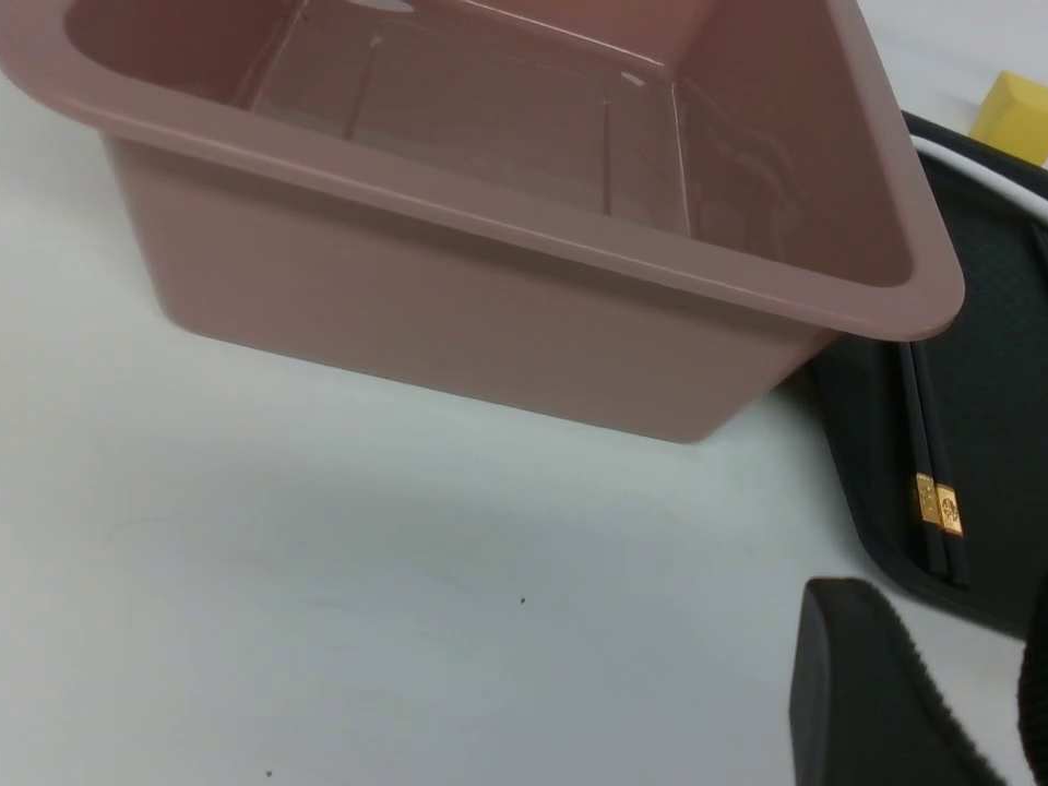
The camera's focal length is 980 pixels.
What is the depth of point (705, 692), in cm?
25.1
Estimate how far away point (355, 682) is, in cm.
22.3
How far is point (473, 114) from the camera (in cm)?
40.0
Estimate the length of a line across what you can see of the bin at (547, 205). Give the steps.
True span ≈ 20.6 cm
Opposite edges: (132, 221), (940, 221)
Span in pixels = 940 - 132 = 808 px
